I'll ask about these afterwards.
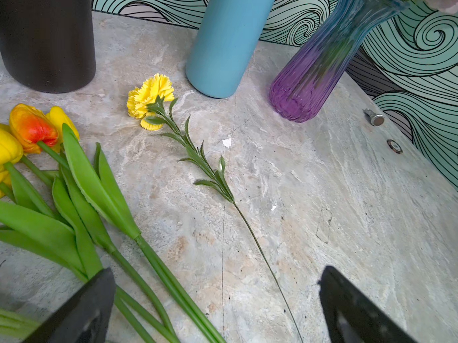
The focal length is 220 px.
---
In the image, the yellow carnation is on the left.
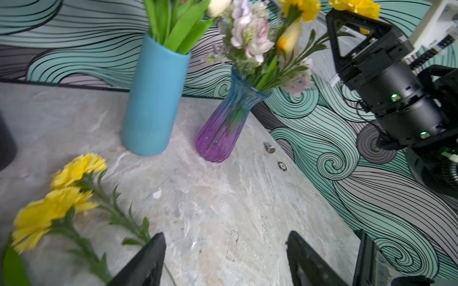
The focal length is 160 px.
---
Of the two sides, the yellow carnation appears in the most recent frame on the left.
